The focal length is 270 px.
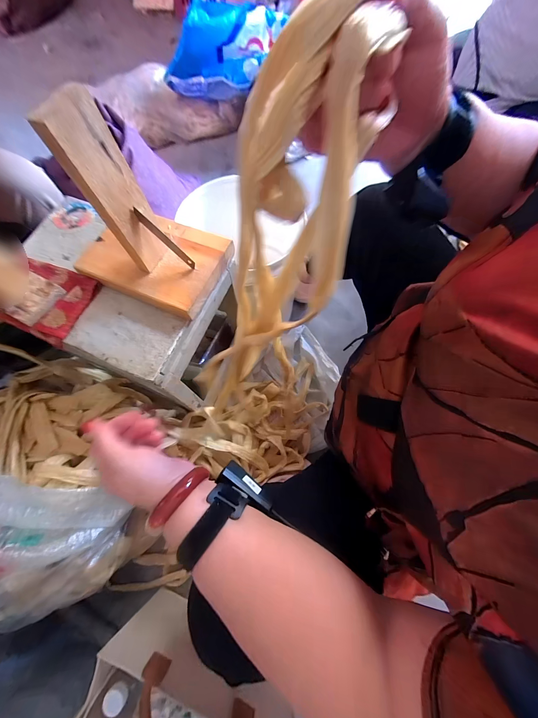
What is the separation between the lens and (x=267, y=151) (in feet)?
0.562

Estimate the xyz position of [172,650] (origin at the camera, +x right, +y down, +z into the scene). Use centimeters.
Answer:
(-16.7, 50.5, 47.2)

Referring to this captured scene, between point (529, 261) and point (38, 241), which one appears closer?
point (529, 261)

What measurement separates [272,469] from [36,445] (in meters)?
0.463

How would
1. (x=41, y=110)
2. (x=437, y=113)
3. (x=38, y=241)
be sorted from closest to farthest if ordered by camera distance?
(x=437, y=113), (x=41, y=110), (x=38, y=241)

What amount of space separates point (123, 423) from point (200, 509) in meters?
0.123

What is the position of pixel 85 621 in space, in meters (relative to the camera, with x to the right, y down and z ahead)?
(-0.420, 0.600, 0.623)

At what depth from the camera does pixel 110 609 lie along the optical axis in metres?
0.663

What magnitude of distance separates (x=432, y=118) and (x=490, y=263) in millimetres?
117

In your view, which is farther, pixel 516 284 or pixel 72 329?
pixel 72 329

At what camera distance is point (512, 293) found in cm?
18.5

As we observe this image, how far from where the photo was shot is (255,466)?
0.640 meters

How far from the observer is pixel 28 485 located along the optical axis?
1.317 feet

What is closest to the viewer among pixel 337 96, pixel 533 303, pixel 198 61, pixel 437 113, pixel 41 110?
pixel 337 96

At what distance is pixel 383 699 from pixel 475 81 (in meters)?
0.987

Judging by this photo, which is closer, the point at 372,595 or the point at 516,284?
the point at 516,284

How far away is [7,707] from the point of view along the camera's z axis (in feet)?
1.466

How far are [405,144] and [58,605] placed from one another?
0.773m

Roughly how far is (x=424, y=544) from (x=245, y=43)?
60.14 inches

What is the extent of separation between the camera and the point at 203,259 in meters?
0.408

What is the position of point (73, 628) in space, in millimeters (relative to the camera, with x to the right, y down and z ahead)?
(-434, 596, 605)

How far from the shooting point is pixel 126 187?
318mm

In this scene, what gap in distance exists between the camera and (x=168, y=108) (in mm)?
1184
